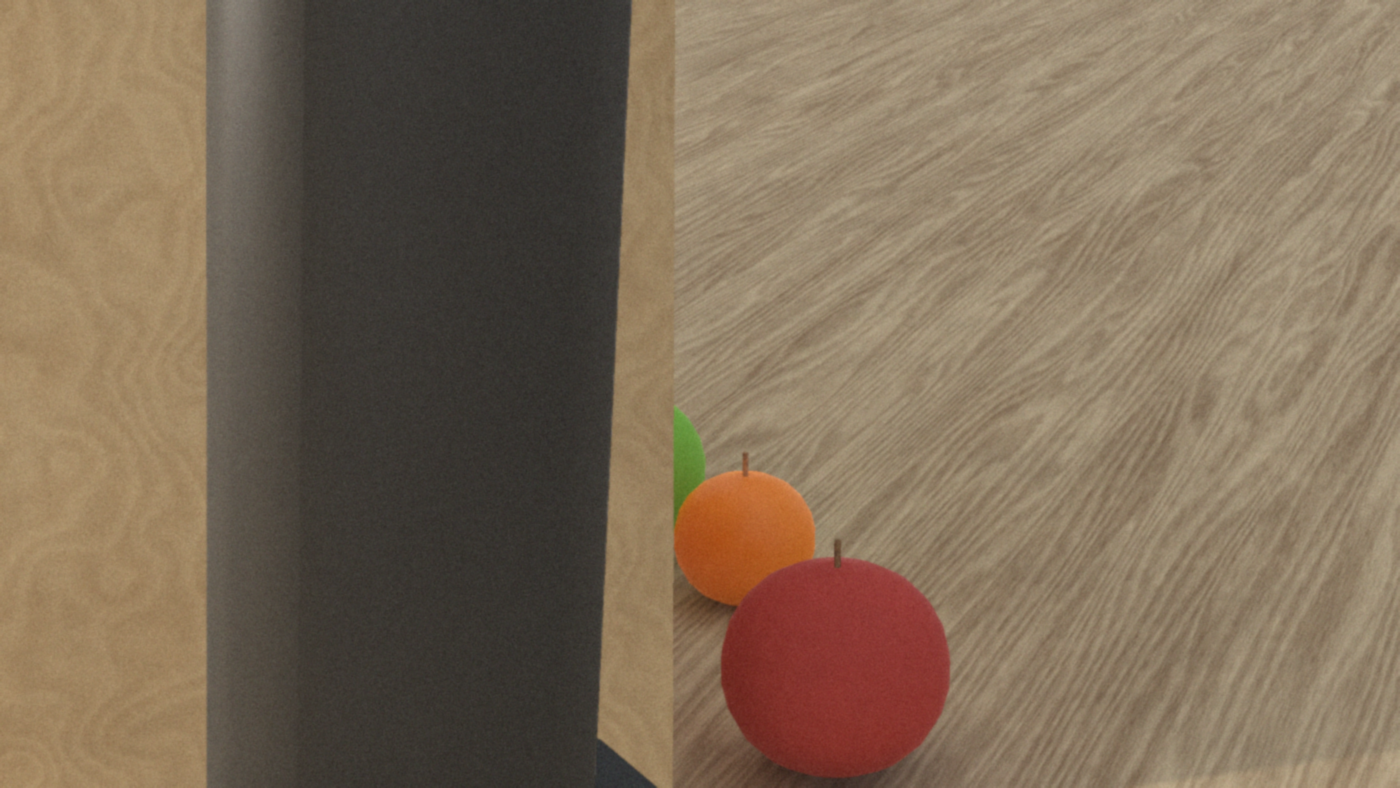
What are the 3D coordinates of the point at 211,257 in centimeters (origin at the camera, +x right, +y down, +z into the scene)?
(-9.1, -2.5, 50.4)

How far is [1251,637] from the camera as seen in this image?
1111 mm

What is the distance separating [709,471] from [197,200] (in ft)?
1.778

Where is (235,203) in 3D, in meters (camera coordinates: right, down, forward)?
(-0.083, -0.034, 0.487)

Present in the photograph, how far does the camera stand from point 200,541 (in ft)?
2.772

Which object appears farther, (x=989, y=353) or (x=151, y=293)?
(x=989, y=353)

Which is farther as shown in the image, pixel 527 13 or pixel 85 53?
pixel 85 53

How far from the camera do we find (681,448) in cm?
118.9

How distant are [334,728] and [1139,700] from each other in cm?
59.3

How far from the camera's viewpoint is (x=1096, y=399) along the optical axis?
1.455 meters

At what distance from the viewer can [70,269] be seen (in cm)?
81.2

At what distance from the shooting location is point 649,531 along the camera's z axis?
0.882m

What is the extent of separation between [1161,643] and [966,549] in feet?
0.442

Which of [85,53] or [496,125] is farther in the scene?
[85,53]

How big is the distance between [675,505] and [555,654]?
67.6 cm

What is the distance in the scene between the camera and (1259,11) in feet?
9.674

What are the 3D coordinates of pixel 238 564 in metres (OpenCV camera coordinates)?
(-0.086, 0.032, 0.508)

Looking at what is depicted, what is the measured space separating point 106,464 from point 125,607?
1.85 inches

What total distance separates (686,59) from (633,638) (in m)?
1.753

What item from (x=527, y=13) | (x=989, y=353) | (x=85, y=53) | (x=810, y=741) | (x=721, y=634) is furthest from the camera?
(x=989, y=353)

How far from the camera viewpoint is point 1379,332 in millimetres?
1598

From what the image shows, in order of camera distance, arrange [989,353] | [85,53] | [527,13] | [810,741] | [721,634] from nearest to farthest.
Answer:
[527,13]
[85,53]
[810,741]
[721,634]
[989,353]

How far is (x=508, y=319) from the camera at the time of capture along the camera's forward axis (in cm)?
48.5
